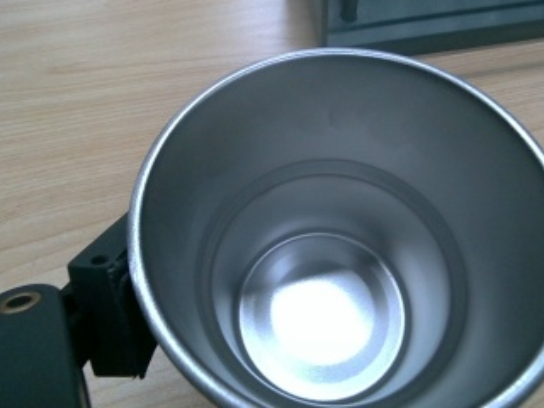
1. Give the depth of the spot at (89, 130) relative to the camera. Tell me briefly.
The spot at (89, 130) appears at a camera distance of 18.9 cm.
2. I want to know how far the spot at (118, 114) is from the camera. Tell me briefly.
The distance between the lens and the spot at (118, 114) is 19.3 cm.
3. What's the 3D distance the spot at (138, 87) to the spot at (89, 130)? Tell me briefly.
The estimated distance from the spot at (89, 130) to the spot at (138, 87) is 3.4 cm.
